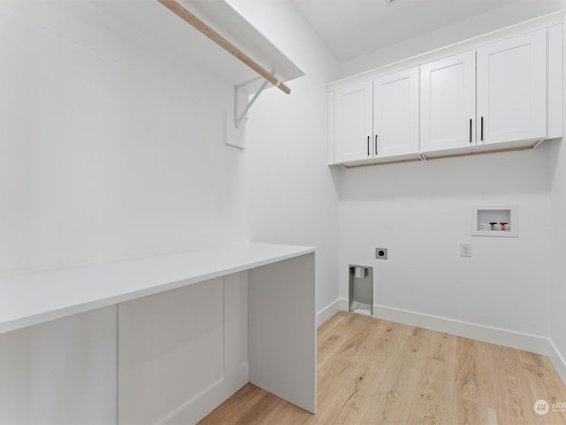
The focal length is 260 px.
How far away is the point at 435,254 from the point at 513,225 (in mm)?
544

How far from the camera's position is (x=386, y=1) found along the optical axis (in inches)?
72.2

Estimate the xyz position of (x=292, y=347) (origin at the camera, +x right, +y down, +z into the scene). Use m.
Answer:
(0.05, 0.66, 1.29)

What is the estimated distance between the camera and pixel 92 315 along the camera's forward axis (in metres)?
0.84

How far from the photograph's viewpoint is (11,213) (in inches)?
27.7

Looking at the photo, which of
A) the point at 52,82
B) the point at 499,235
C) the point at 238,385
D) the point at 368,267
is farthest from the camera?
the point at 368,267

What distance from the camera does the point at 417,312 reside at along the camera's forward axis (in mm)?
2140

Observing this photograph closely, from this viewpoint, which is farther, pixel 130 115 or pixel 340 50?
pixel 340 50

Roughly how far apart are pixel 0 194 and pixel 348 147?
82.0 inches

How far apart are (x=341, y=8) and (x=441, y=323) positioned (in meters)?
2.52

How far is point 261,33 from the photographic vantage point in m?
0.94

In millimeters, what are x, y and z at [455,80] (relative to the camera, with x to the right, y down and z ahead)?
(1210, -928, 1816)

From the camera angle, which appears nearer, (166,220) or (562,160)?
(166,220)

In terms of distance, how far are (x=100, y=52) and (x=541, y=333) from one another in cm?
280

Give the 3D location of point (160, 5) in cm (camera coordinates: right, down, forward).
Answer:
(-37, -62, 80)

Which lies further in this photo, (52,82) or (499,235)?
(499,235)

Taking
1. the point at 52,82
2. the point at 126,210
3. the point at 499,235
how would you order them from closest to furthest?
the point at 52,82, the point at 126,210, the point at 499,235

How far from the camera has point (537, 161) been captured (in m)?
1.75

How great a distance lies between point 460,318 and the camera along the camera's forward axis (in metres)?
1.98

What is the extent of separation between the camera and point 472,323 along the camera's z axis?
1.92 metres

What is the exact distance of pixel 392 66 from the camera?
80.4 inches

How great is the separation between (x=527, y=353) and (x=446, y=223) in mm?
977

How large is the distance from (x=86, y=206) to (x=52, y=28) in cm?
51
